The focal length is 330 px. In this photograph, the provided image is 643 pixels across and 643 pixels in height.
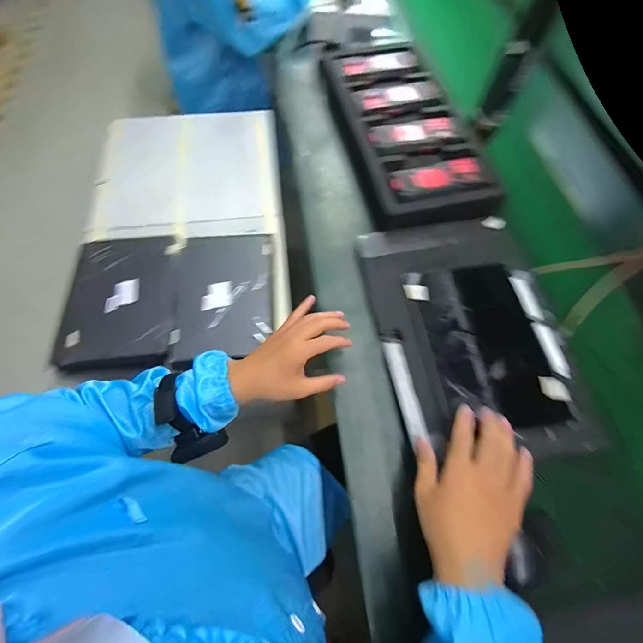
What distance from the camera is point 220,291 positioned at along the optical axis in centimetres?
60.7

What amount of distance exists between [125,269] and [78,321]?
0.397 ft

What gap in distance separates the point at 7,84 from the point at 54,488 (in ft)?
7.92

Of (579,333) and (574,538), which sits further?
(579,333)

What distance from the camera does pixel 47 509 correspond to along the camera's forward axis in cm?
20.3

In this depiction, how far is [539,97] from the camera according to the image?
0.63 m

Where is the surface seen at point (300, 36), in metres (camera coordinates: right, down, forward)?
(-0.049, -0.667, 0.770)

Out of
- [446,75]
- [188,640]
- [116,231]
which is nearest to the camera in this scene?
[188,640]

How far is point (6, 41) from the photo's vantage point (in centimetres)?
178.4

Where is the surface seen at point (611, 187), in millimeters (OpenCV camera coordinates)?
(576, -267, 654)

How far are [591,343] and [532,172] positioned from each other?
372 mm

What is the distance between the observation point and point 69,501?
0.22 m

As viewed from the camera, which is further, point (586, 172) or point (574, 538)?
point (586, 172)

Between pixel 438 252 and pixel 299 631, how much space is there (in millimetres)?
536

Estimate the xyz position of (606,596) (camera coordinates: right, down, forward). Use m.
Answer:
(0.344, 0.332, 0.398)

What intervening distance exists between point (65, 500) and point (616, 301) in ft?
2.86

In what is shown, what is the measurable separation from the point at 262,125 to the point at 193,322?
2.062 ft

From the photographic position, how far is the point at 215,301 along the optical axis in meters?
0.60

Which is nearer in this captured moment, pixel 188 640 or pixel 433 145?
pixel 188 640

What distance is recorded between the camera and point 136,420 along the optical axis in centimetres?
38.4

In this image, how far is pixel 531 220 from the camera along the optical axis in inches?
28.17

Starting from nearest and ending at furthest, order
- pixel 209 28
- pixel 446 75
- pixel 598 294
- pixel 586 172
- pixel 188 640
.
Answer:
pixel 188 640, pixel 598 294, pixel 586 172, pixel 209 28, pixel 446 75

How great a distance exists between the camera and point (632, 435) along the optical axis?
547 millimetres
